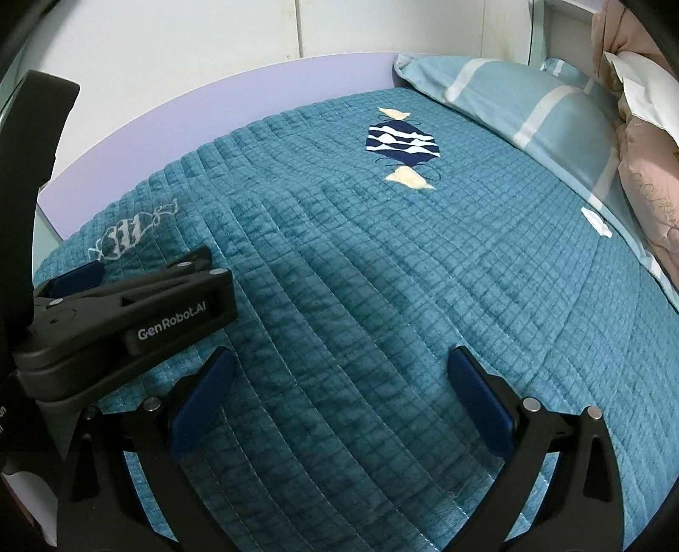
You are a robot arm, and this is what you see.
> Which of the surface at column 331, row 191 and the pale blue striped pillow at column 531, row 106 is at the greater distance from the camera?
the pale blue striped pillow at column 531, row 106
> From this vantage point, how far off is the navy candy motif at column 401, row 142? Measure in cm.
~19.8 cm
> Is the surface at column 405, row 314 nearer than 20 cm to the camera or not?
yes
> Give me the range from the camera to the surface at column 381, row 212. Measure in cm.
~14.6 cm
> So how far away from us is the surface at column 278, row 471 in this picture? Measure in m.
~0.077 m
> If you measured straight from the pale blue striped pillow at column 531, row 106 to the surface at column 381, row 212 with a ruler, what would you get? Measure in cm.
~25.2 cm
